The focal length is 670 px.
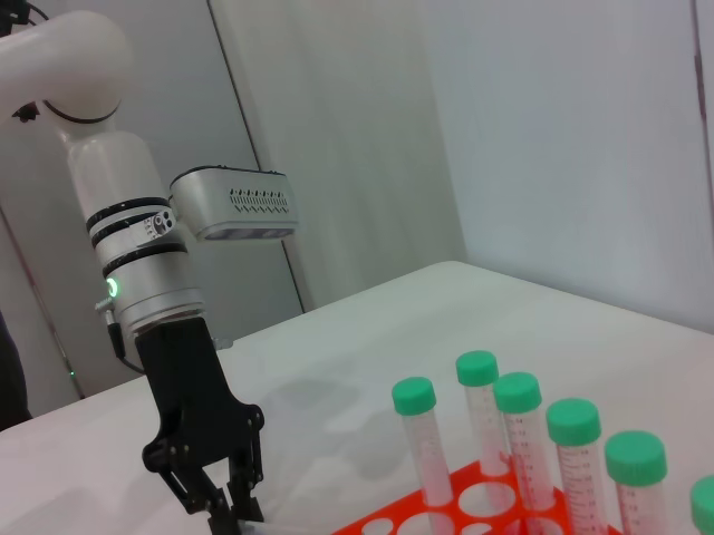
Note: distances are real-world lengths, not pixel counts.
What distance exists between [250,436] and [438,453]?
0.442ft

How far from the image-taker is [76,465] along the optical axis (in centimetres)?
61.9

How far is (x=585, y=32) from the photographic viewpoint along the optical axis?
602 mm

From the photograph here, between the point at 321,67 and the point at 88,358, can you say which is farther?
the point at 88,358

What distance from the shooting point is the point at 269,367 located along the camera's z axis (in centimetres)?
73.2

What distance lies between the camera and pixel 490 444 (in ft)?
1.315

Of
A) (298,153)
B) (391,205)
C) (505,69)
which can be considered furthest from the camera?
(298,153)

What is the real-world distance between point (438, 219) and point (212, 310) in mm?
1254

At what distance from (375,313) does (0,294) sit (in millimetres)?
1582

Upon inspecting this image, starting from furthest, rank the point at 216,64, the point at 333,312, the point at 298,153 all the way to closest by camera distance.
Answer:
the point at 216,64 → the point at 298,153 → the point at 333,312

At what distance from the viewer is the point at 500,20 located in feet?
2.293

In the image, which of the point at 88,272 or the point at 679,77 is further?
the point at 88,272

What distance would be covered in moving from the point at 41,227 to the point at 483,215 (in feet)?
5.164

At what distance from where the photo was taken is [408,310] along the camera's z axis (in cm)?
79.9

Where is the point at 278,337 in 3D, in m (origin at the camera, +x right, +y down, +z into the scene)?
(-0.104, 0.082, 0.815)

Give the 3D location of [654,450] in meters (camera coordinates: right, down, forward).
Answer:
(0.118, 0.074, 0.278)

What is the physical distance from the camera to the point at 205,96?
6.934ft

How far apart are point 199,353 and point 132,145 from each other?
150 mm

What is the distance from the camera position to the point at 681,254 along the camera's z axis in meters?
0.589

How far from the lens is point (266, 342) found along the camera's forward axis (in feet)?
2.635

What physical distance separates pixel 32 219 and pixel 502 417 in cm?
191.0

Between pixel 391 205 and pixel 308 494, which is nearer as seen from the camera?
pixel 308 494

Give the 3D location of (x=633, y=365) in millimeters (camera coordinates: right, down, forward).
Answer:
(225, 80, 570)
